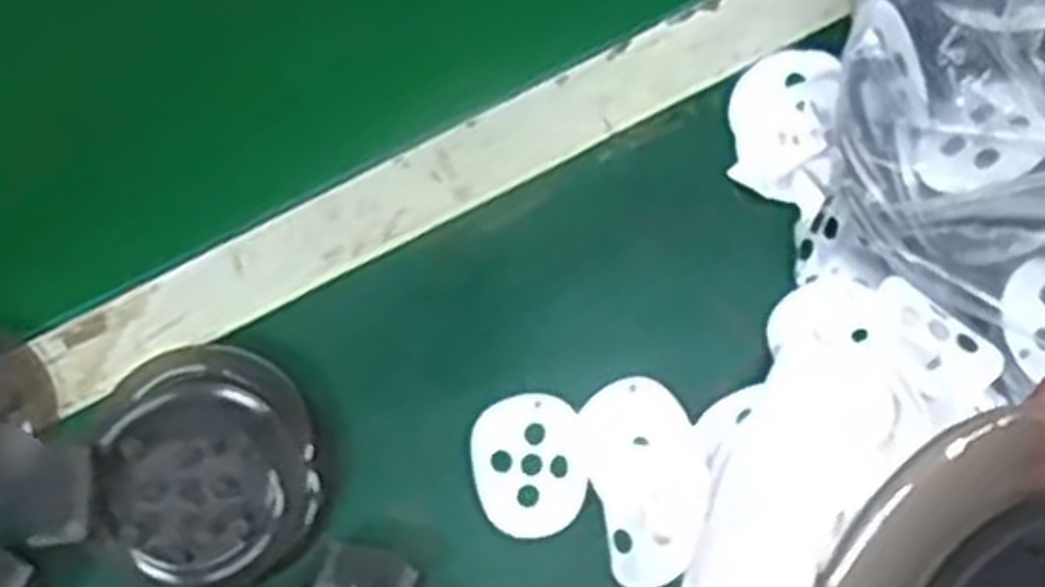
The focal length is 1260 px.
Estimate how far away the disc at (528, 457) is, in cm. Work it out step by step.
Endpoints: (531, 392), (531, 539)
Physical span ≈ 6.5 cm
Span in pixels = 539 - 392 = 147 px
Depth = focal length * physical span / span in pixels = 1260 * 6.5 / 147 = 55.7 cm
